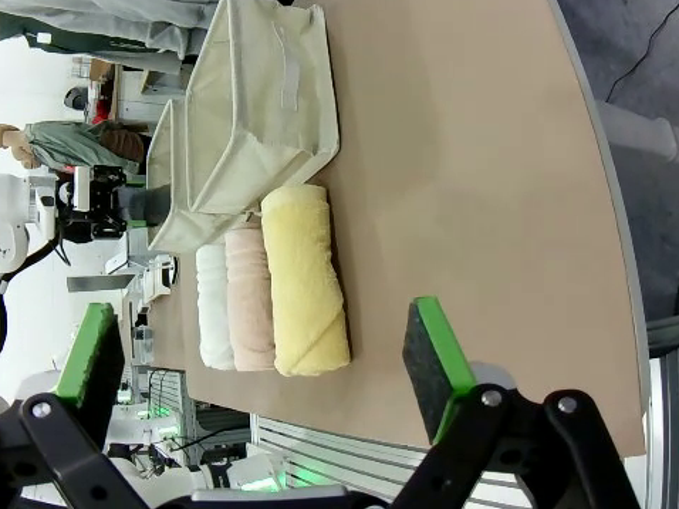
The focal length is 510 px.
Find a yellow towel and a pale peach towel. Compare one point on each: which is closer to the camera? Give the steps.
Yellow towel: at (307, 300), depth: about 53.7 cm
Pale peach towel: at (247, 262), depth: about 71.7 cm
Depths: 53.7 < 71.7
Answer: yellow towel
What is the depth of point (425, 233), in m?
0.443
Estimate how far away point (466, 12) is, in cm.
40.4
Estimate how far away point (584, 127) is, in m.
0.292
